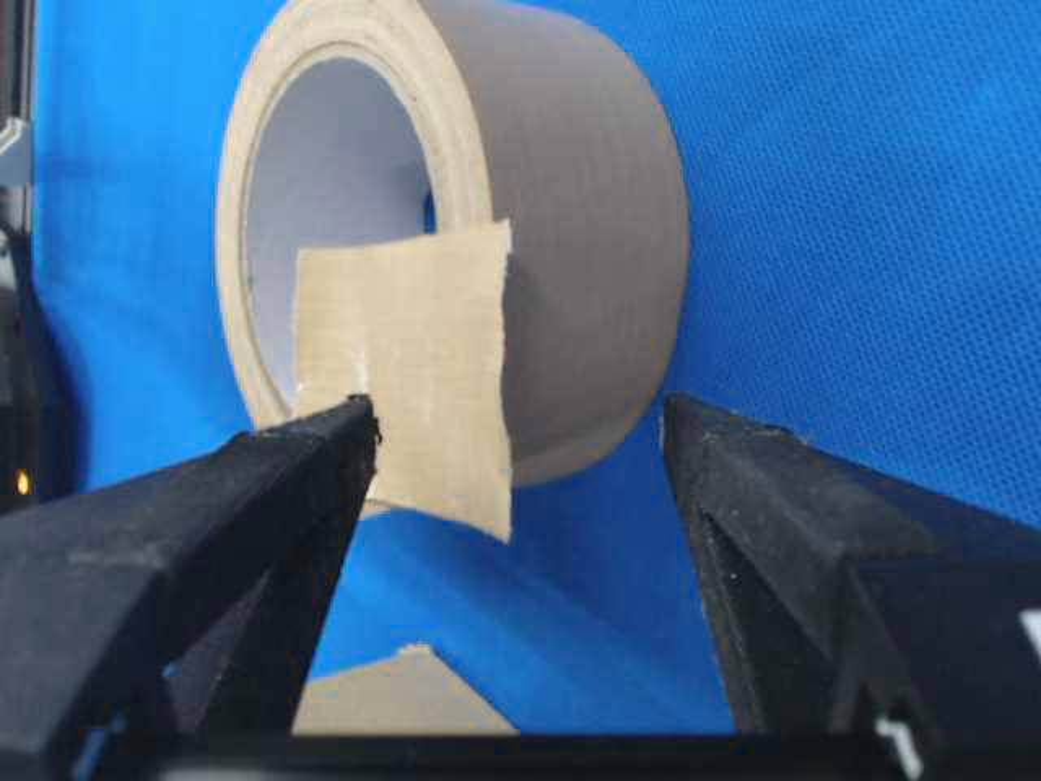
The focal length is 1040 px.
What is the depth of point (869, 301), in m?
0.165
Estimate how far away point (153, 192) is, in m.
0.383
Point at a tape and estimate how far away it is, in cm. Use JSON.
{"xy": [415, 379], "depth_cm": 17.7}
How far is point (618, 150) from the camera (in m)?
0.183
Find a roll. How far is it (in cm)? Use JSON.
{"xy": [553, 213], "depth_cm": 16.9}
